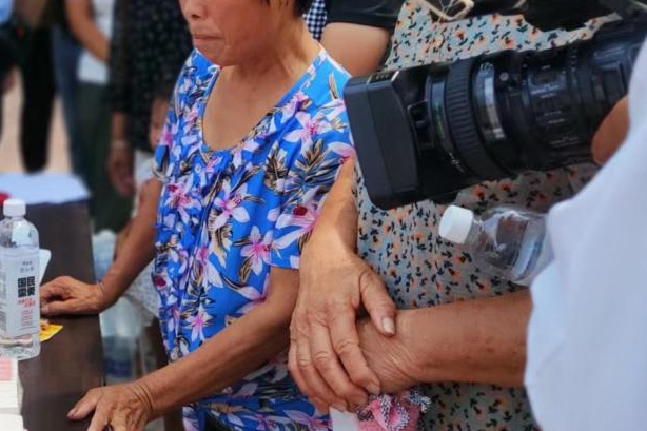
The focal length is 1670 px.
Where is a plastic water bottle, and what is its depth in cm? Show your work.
Position in the image: (14, 286)
Edge pixels: (14, 198), (16, 357)
Span in the image = √((16 - 14)² + (357 - 198)²) = 159 px
Physical span ≈ 17.2 cm
Depth = focal length · physical span / span in the image = 1670 · 17.2 / 159 = 180.7 cm
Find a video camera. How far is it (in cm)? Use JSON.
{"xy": [512, 85], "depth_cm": 132.0}
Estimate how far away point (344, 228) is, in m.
1.63
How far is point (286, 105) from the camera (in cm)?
175.6
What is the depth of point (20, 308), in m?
1.79
